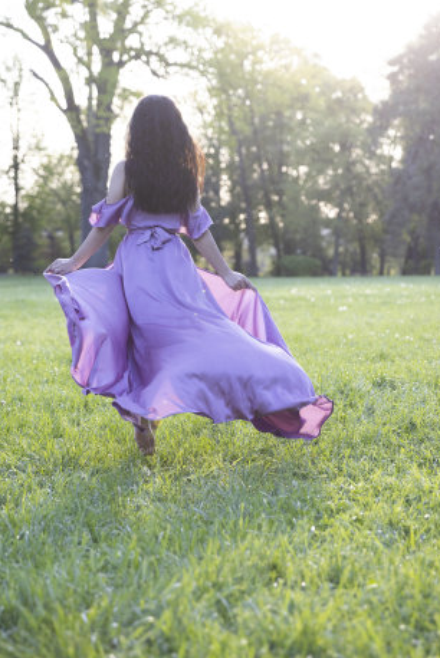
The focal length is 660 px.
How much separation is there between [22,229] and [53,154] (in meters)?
6.62

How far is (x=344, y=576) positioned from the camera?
2.55 m

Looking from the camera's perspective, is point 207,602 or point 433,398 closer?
point 207,602

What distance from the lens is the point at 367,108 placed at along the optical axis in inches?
1809

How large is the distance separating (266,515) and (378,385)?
3265 millimetres

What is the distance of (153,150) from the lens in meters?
4.43

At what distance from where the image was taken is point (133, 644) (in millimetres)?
2105

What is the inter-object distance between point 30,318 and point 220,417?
948 centimetres

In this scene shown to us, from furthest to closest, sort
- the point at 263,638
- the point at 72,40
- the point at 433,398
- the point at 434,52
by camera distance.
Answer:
the point at 434,52 > the point at 72,40 > the point at 433,398 > the point at 263,638

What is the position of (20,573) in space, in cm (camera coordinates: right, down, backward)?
(-77, 95, -251)

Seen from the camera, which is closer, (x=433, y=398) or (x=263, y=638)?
(x=263, y=638)

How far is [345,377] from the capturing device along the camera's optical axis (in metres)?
6.31

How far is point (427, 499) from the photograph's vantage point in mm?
3432

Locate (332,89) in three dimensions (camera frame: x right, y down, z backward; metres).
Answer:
(7.60, -16.12, -45.81)

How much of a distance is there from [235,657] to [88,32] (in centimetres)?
2204

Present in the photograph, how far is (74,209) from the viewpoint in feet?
163

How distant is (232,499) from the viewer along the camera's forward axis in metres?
3.43

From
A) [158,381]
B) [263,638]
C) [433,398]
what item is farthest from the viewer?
[433,398]

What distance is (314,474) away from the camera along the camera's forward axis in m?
3.86

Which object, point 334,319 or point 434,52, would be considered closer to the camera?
point 334,319

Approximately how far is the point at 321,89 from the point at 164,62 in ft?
83.4

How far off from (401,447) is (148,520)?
195cm

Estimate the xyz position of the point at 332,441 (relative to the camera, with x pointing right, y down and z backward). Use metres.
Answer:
(0.76, 0.76, -4.47)
